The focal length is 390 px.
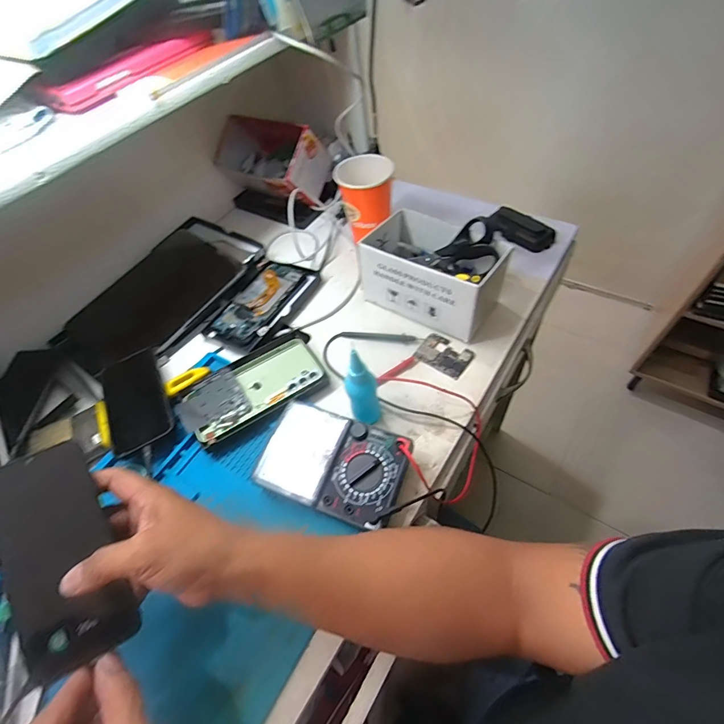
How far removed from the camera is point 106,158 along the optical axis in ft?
2.042

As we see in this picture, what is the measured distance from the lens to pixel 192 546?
0.288 metres

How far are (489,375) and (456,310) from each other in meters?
0.092

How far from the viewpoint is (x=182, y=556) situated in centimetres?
28.2

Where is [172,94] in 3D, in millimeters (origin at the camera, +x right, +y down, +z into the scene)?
(-213, -302, 440)

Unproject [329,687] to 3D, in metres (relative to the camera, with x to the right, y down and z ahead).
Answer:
(-0.033, 0.338, 0.404)

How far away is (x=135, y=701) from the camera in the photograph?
0.267 metres

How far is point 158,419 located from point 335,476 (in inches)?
9.22

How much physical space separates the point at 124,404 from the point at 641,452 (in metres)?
1.454

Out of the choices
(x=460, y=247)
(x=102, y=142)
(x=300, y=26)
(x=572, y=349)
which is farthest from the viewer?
(x=572, y=349)

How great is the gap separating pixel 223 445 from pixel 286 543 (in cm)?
20.0

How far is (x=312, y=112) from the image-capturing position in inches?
31.42

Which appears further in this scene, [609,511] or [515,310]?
[609,511]

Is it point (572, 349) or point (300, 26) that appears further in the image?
point (572, 349)

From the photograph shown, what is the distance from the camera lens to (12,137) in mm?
394

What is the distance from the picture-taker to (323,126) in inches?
31.12

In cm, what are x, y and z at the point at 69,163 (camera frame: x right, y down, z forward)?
(-28.8, -19.5, 38.3)

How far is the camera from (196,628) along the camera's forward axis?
35.6 cm

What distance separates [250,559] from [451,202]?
65.0 cm

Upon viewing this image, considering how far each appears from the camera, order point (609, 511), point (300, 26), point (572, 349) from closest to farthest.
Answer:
1. point (300, 26)
2. point (609, 511)
3. point (572, 349)

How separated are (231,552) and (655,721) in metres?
0.274

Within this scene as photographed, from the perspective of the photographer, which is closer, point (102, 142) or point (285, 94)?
point (102, 142)

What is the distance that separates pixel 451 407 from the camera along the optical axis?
18.51 inches
